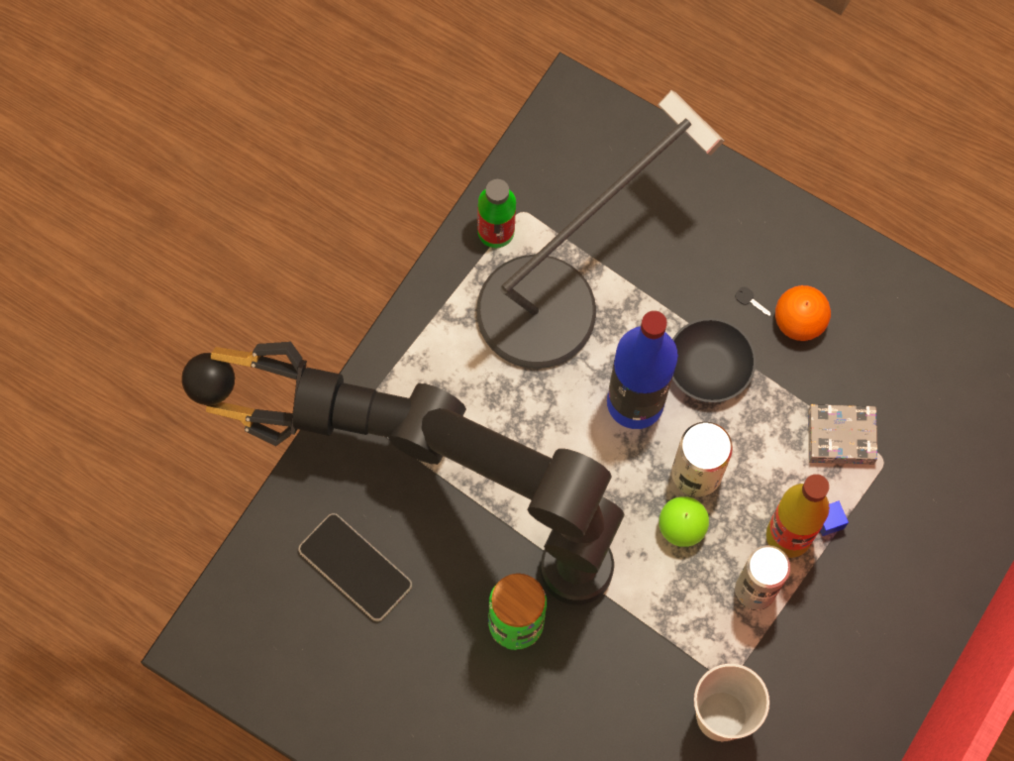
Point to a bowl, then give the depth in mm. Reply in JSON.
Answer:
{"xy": [713, 360], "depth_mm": 2832}

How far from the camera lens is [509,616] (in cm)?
258.1

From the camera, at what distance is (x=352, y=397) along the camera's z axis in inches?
104.87

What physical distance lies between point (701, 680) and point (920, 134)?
158.6 centimetres

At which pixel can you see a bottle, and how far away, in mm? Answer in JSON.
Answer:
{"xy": [496, 214], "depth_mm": 2783}

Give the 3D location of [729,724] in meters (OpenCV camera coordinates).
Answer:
(0.277, 0.429, 2.681)

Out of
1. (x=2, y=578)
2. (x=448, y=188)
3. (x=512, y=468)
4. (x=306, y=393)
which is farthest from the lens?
(x=448, y=188)

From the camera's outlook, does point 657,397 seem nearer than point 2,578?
Yes

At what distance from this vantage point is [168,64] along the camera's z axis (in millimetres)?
3882

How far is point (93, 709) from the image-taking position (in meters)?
3.508

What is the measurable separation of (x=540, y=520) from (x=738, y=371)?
491mm

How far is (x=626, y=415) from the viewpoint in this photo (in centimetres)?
276.0

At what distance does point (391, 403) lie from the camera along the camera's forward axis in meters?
2.664

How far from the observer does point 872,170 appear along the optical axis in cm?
383.8

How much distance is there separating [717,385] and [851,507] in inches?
9.24

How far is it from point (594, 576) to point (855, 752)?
39.0 cm

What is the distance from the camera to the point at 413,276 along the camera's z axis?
2869 mm

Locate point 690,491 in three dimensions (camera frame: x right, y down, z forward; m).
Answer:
(0.236, 0.143, 2.756)

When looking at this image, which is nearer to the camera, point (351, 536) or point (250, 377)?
point (351, 536)
